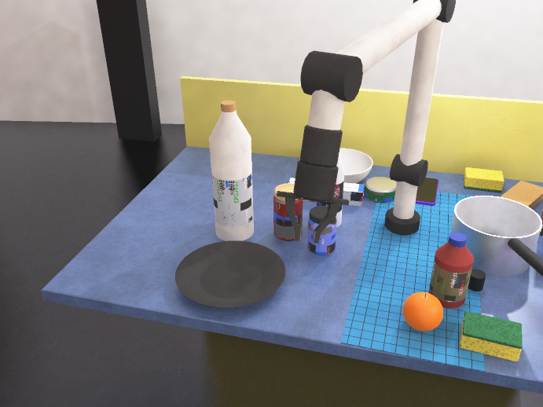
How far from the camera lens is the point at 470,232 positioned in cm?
105.9

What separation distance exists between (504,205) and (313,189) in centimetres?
62.4

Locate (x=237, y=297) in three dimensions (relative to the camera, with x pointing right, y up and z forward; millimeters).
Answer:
(-65, -180, 1019)

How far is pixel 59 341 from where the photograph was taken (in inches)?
78.32

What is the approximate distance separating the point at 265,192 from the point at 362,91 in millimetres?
391

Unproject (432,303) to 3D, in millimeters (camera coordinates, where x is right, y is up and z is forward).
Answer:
(277, -172, 910)

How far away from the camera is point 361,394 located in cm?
176.0

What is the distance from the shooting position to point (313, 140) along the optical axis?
2.371 ft

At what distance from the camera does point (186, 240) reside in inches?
47.19

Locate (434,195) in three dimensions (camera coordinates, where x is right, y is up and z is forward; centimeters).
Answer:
(41.5, 2.1, 135.3)

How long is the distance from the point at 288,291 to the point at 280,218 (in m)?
0.188

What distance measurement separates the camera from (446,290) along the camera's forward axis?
97.2 cm

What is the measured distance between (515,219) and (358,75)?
637 mm

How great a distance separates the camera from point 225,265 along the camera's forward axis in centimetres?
111.0

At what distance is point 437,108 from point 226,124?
649 millimetres

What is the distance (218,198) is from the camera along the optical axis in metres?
1.150

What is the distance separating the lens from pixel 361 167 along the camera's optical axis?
146.0 centimetres

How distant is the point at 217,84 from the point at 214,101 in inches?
2.19

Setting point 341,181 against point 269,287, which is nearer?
point 269,287
